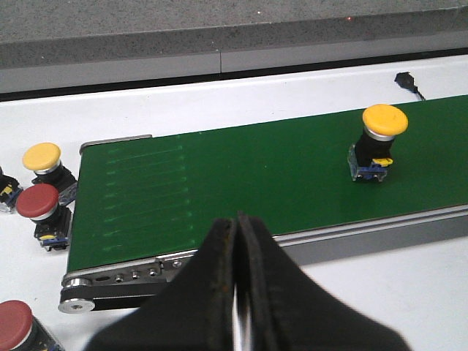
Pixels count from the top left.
The width across the yellow button @ (x=385, y=120) works out to 3.6 centimetres.
In camera coordinates, the green conveyor belt @ (x=151, y=194) has a depth of 35.6 centimetres.
